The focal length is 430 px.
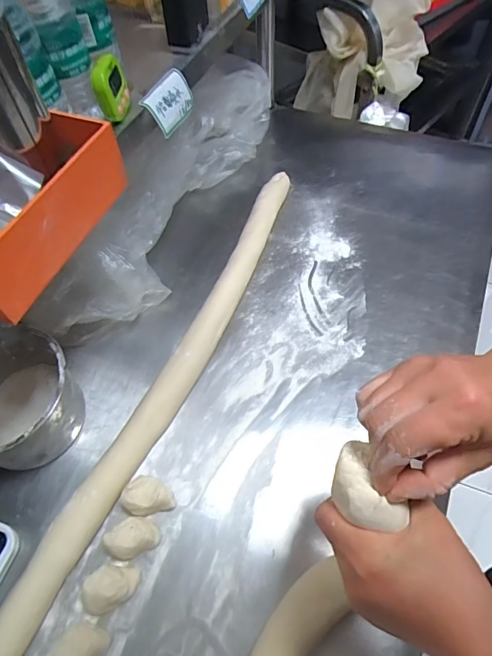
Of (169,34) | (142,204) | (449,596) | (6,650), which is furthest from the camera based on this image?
(142,204)

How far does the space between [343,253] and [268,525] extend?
0.433 m

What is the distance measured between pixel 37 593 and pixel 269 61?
0.947 m

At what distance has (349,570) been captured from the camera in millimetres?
276

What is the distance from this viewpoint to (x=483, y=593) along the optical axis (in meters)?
0.259

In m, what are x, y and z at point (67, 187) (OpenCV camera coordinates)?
(-0.166, -0.131, 0.399)

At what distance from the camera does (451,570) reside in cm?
26.6

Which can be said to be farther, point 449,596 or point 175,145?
point 175,145

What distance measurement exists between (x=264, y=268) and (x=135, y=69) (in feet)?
1.197

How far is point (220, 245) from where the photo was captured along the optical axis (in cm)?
75.0

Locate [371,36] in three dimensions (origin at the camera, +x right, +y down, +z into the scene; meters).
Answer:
(0.269, -0.627, 0.922)

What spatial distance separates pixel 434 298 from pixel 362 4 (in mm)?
664

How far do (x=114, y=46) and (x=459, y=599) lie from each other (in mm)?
628

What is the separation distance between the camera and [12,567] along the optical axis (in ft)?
1.566

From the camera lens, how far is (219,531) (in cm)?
50.0

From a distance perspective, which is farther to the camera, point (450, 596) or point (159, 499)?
point (159, 499)

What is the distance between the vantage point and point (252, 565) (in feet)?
1.572

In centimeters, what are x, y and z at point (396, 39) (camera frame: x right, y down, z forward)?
(33.2, -63.7, 94.4)

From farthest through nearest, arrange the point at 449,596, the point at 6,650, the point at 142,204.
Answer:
the point at 142,204, the point at 6,650, the point at 449,596

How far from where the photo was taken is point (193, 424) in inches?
22.29

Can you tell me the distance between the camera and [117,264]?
0.604 meters

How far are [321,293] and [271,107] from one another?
19.23 inches

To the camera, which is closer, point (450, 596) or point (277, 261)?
point (450, 596)
